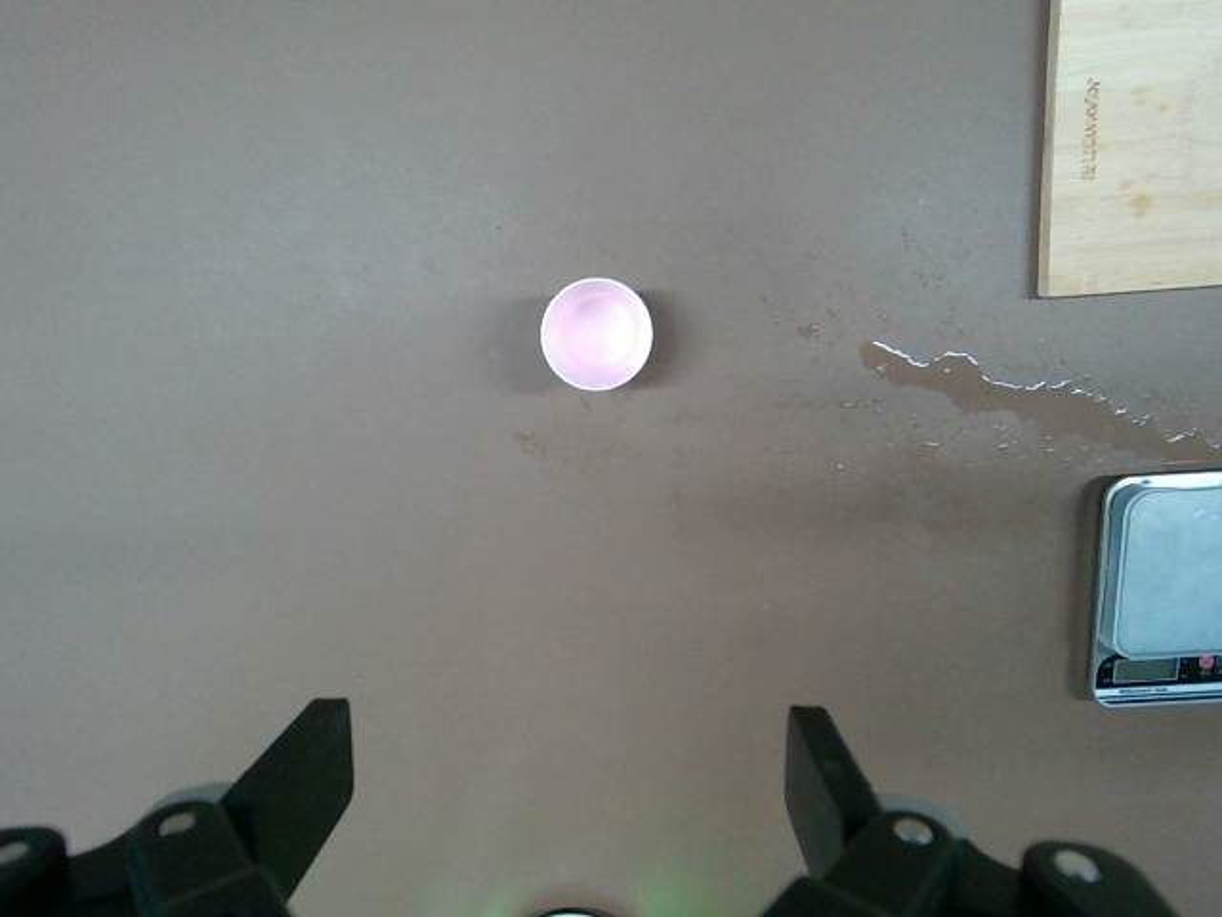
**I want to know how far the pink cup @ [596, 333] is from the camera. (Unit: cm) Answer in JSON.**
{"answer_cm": 57.5}

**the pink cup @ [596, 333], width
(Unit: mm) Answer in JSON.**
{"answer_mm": 83}

